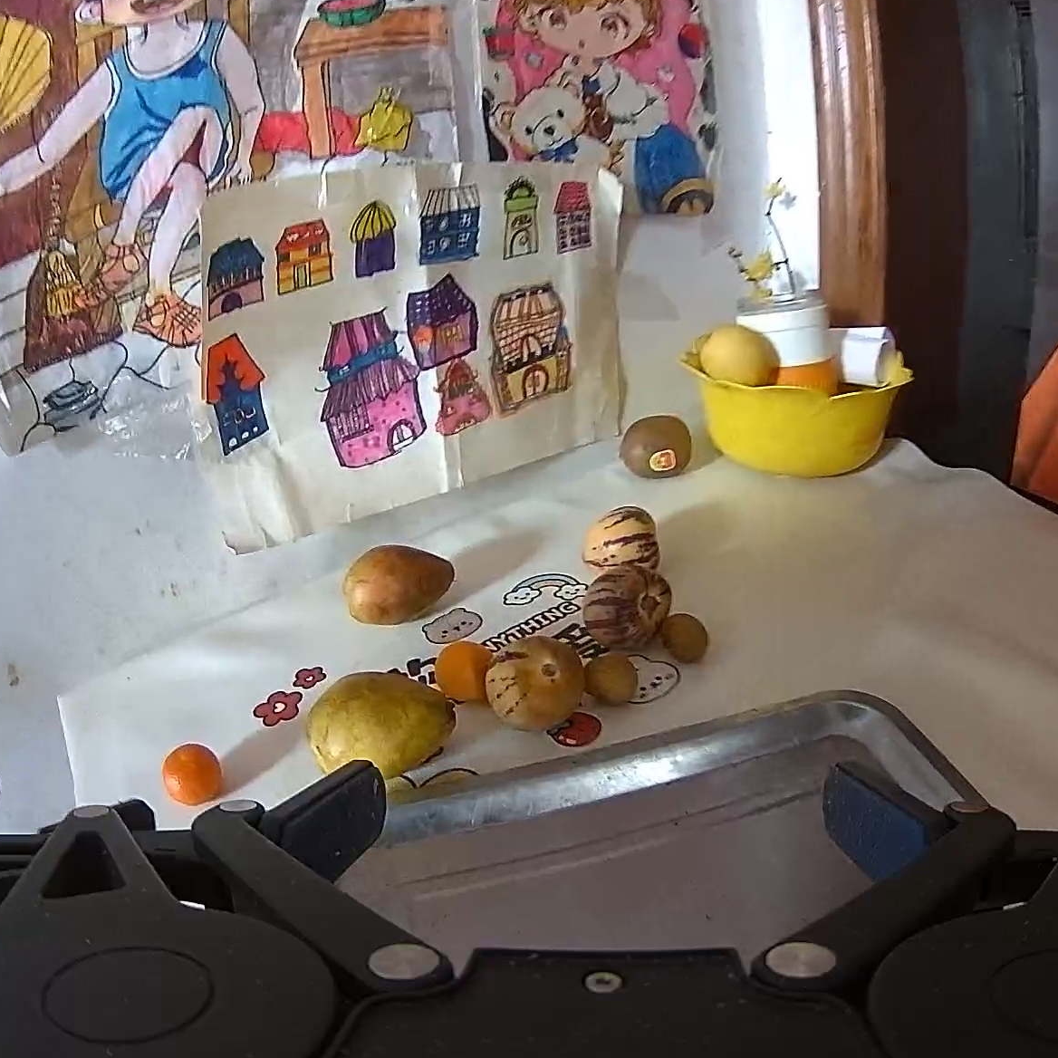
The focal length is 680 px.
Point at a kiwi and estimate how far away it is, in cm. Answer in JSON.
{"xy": [655, 446], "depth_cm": 58.5}
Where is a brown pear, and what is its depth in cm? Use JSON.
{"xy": [397, 583], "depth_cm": 41.4}
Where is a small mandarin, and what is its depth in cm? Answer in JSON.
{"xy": [192, 772], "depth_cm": 29.9}
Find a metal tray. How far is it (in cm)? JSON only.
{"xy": [687, 849], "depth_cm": 28.3}
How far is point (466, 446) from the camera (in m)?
0.523
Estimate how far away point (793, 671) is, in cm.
37.8
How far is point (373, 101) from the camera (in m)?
0.359
